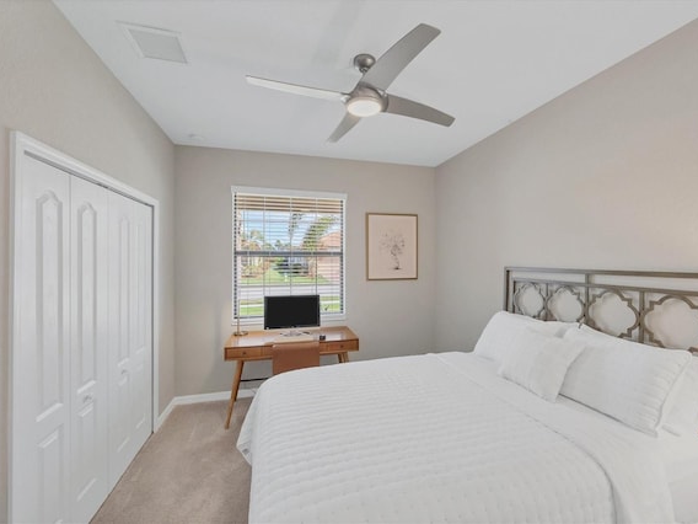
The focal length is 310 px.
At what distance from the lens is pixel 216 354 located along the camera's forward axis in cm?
352

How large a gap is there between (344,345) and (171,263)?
201 cm

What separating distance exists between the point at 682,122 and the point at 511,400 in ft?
5.92

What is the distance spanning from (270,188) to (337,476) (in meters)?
3.10

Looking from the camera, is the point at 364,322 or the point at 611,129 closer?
the point at 611,129

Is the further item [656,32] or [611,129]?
[611,129]

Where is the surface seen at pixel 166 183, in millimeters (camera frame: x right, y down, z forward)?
(-1821, -781, 3175)

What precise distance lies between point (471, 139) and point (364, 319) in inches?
94.7

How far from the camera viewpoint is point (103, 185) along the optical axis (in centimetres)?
205

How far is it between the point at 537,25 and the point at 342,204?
2611 mm

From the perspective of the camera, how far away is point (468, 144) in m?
3.40

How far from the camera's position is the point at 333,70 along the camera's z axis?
81.0 inches

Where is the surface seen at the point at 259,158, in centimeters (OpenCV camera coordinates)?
(-103, -121, 365)

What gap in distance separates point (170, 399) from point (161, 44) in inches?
123

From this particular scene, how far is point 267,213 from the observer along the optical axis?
3.72 m

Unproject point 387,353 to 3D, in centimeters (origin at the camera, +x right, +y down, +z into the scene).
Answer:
(50, 118, 400)

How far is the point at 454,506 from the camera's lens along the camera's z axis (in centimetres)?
108

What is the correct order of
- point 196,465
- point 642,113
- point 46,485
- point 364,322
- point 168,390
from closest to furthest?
point 46,485
point 642,113
point 196,465
point 168,390
point 364,322

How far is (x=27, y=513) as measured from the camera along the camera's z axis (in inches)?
54.4

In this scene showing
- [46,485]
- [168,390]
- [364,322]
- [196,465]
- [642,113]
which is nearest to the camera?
[46,485]

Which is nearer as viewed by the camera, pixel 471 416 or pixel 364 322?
pixel 471 416

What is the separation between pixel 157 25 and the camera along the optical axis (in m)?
1.69

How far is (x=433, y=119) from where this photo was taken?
2016 millimetres
